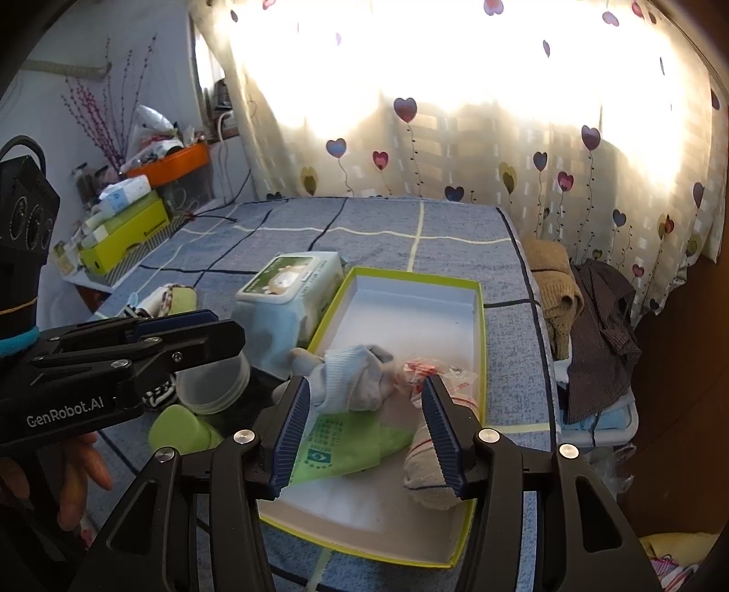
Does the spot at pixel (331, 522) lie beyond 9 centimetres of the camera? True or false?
true
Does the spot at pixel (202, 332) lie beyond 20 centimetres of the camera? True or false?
false
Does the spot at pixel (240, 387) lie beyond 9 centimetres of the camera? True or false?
true
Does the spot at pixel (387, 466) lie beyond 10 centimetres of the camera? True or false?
true
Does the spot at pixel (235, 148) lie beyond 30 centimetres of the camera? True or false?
true
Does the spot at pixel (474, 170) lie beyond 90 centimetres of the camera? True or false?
false
